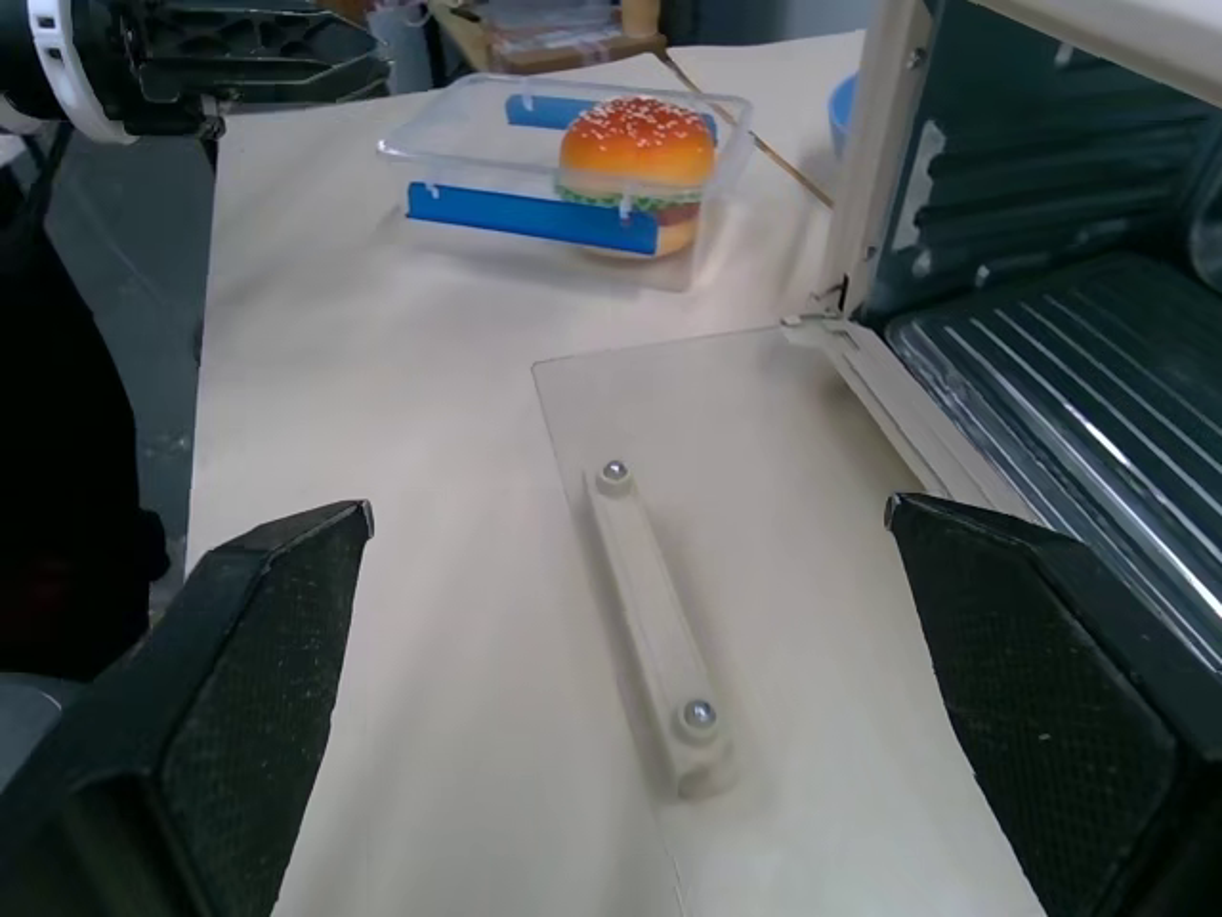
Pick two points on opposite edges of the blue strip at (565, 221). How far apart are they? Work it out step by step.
True size ≈ 13.7 cm
Edges: (407, 197), (658, 236)
Size in pixels = sqrt((658 - 407)^2 + (236 - 197)^2) = 254 px
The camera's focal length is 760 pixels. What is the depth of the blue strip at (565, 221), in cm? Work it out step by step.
Depth = focal length * true size / size in pixels = 760 * 13.7 / 254 = 41.0 cm
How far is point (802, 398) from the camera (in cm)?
36.2
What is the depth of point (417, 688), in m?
0.265
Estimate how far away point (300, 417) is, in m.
0.354
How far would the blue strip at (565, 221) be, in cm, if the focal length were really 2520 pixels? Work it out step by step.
Depth = focal length * true size / size in pixels = 2520 * 13.7 / 254 = 135.9 cm
